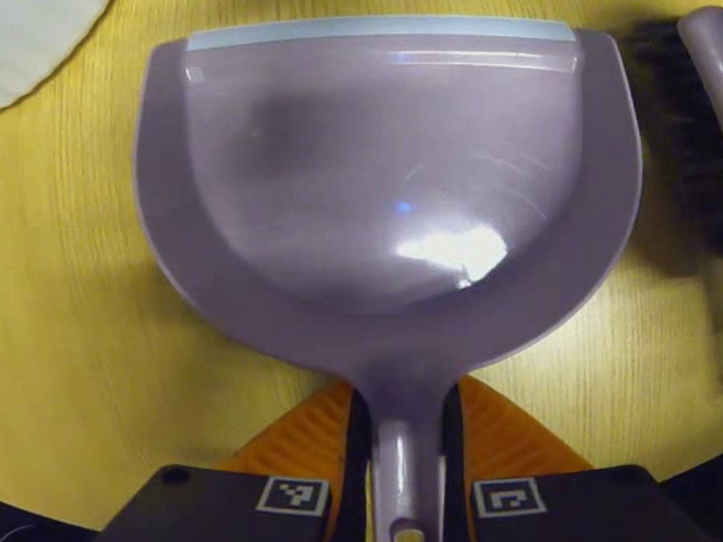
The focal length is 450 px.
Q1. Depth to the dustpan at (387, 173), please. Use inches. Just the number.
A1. 6.7

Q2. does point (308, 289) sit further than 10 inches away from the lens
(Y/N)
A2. N.

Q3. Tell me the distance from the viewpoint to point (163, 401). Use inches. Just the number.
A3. 8.2

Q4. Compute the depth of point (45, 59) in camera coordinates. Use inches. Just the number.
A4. 6.3

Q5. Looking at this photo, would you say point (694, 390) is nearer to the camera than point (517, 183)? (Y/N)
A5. N.

